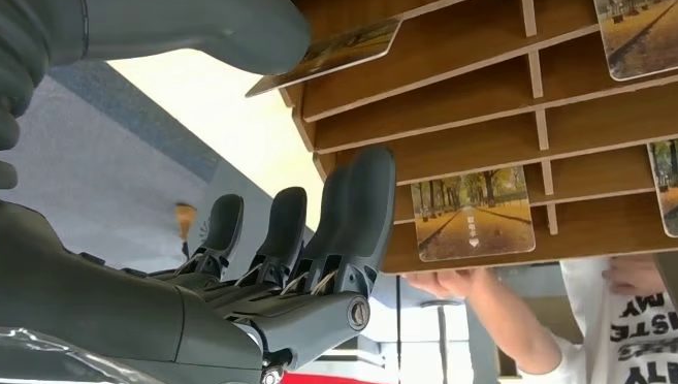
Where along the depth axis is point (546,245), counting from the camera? It's roughly 22.4 cm from the lens.
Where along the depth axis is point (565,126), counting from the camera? It's roughly 19.5 cm from the lens.
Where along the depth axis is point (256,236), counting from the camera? It's roughly 122.4 cm from the lens.
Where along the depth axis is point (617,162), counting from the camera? It's roughly 20.2 cm from the lens.
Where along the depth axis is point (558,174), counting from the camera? It's roughly 21.0 cm from the lens.
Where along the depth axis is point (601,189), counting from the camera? It's roughly 20.1 cm from the lens.
